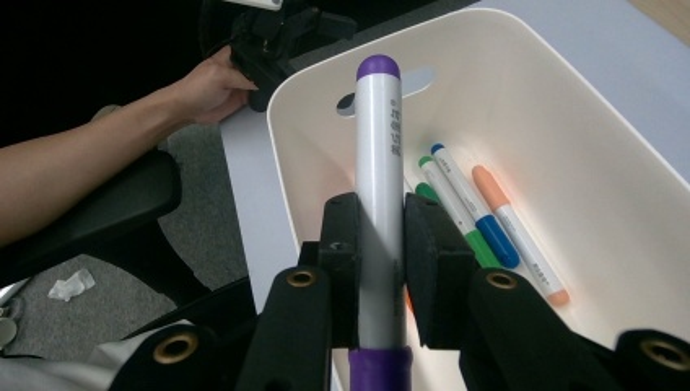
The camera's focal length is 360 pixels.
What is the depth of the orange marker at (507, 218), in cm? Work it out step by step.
Actual size ≈ 12.9 cm
Opposite edges: (475, 168), (562, 303)
Size in the image = √((562 - 475)² + (303 - 168)²) = 161 px
Distance from the camera = focal length · actual size / size in the image = 360 · 12.9 / 161 = 28.8 cm
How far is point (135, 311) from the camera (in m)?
1.087
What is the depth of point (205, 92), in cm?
36.3
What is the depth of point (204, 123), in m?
0.410
